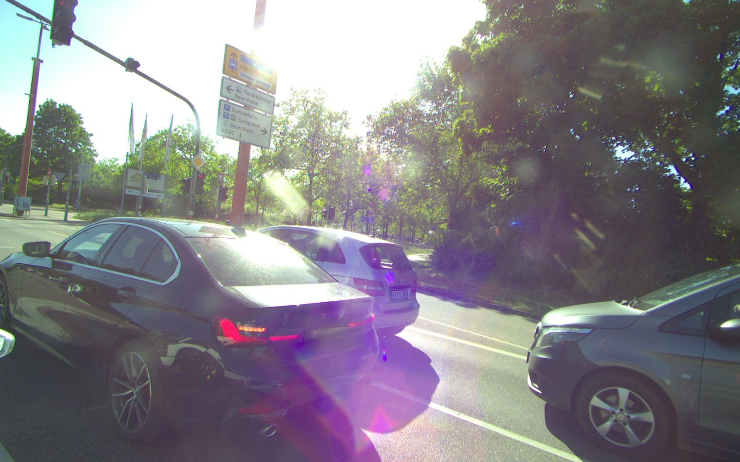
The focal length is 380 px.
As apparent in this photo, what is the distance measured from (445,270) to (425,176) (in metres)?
11.8

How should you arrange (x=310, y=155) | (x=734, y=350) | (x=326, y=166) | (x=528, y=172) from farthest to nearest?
(x=326, y=166) > (x=310, y=155) > (x=528, y=172) > (x=734, y=350)

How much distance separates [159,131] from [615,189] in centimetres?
4050

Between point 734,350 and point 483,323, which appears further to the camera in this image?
point 483,323

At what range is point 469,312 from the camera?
10.2m

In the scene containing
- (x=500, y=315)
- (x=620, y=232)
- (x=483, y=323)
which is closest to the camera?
(x=483, y=323)

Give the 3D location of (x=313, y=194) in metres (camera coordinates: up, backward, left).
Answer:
(4.22, -35.66, 5.50)

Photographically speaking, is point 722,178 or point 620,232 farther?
point 620,232

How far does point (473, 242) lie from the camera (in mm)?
16536

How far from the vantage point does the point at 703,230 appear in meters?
13.1

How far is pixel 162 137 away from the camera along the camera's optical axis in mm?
39038

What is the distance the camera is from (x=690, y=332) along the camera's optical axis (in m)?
3.14

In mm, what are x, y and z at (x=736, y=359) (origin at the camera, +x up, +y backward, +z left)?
(-873, -2909, -2793)

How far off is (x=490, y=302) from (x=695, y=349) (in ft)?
29.1

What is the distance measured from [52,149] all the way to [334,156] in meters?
43.4

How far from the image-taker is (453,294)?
1276 cm

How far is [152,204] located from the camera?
2675 inches

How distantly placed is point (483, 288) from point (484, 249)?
71.3 inches

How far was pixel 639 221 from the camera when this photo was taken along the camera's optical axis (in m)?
14.2

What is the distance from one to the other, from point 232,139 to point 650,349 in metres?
12.6

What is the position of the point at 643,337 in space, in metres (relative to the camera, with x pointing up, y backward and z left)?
(-0.80, -3.26, -2.33)

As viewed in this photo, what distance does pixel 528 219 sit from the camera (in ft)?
54.8

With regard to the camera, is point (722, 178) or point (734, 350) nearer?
point (734, 350)
